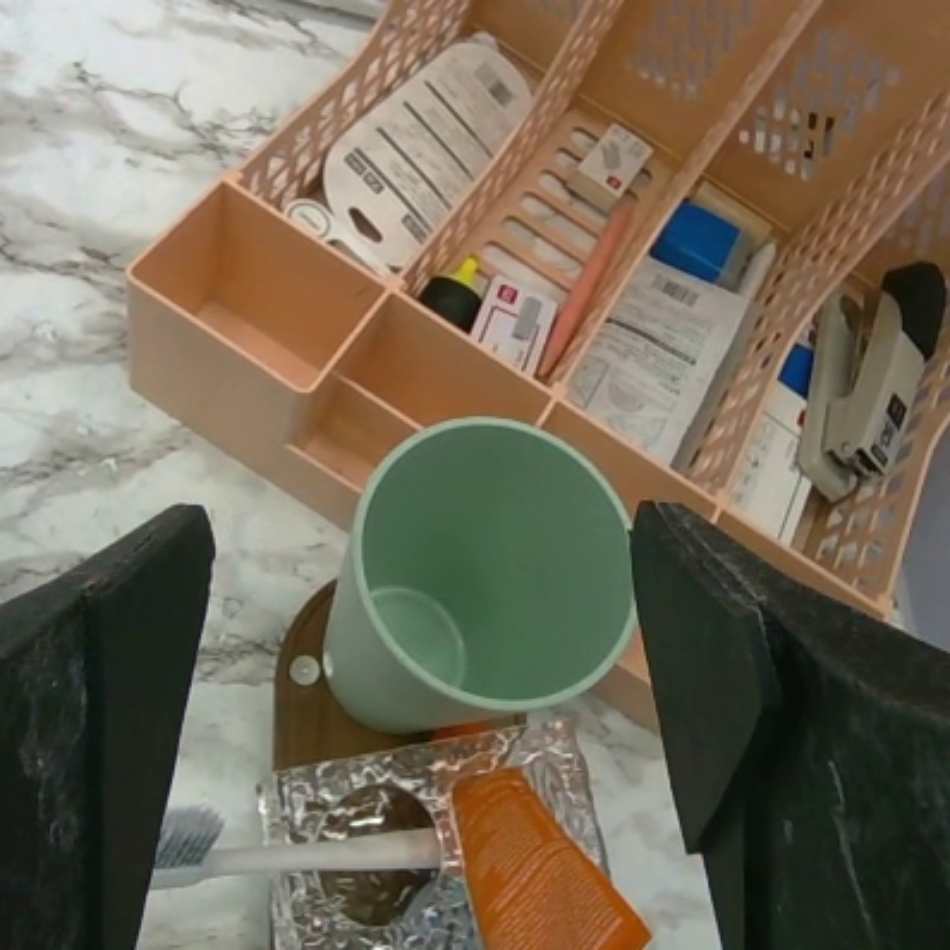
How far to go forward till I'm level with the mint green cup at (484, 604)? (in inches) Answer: about 3.6 in
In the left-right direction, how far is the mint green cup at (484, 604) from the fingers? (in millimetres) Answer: 16 mm right
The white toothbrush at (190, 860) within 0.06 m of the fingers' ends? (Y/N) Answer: N
